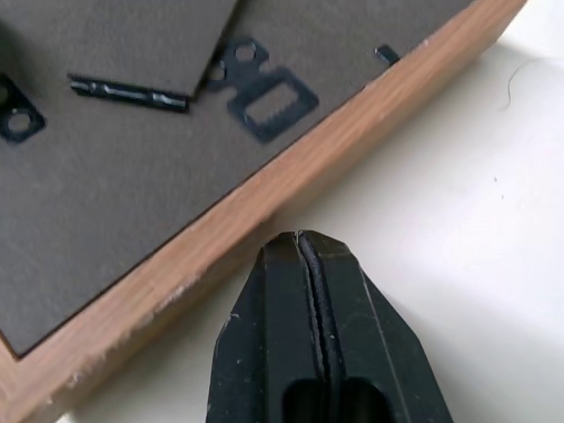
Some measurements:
Q1. Tell me how far into the scene point (335, 94) sits, measured from the camera. Use a full sentence.
A1. The depth of point (335, 94) is 10.9 cm.

Q2. For this image, determine the depth of point (269, 235). Use a full sentence.
A2. Along the camera's viewing axis, point (269, 235) is 10.0 cm out.

Q3. I'd like to know how much farther point (473, 304) is than point (142, 323) from where the camera is. Use a full sentence.
A3. From the viewpoint, point (473, 304) is farther than point (142, 323) by approximately 3.3 cm.

Q4. What distance separates point (101, 42) from point (269, 235)? Use a full sentence.
A4. Going straight from point (101, 42) to point (269, 235) covers 6.7 cm.

Q5. Determine whether point (101, 42) or point (28, 286) is closer to the camera. Use a full sentence.
A5. In the depth comparison of point (101, 42) and point (28, 286), the closer one is point (28, 286).

Q6. Quick one: depth of point (454, 107)? Use a full sentence.
A6. Relative to the camera, point (454, 107) sits at a depth of 14.3 cm.

Q7. Point (28, 286) and point (335, 94): distance? Use a full sentence.
A7. From point (28, 286) to point (335, 94) it is 8.1 cm.

